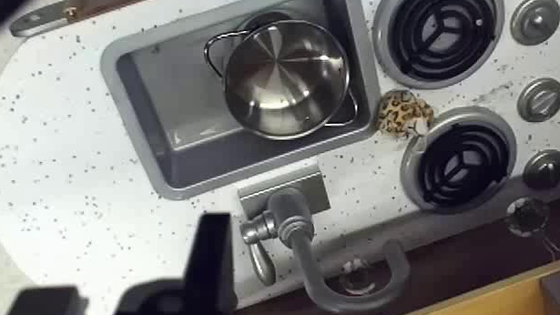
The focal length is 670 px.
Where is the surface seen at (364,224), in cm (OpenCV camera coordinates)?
(9.8, 7.7, 76.6)

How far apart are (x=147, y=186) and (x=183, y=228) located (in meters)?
0.07

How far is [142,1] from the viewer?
60.6 centimetres

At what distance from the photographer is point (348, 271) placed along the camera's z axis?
79.1cm

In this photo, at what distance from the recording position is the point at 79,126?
65.3 cm

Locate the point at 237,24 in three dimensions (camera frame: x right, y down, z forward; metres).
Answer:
(-0.041, -0.128, 0.645)

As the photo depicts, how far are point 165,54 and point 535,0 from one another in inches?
14.91

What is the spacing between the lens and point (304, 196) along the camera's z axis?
72.8 centimetres

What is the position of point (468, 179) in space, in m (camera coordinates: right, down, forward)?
(0.211, 0.025, 0.741)

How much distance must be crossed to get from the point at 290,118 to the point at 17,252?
1.039 ft

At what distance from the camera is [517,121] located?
0.73 meters

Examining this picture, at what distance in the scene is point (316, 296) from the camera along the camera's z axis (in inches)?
25.03

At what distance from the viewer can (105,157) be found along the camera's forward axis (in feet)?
2.21

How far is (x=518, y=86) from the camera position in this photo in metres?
0.71

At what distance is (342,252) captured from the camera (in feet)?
2.56

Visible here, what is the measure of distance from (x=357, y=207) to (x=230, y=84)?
206 mm

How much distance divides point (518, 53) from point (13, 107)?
0.51 metres

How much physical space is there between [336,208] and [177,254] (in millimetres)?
184
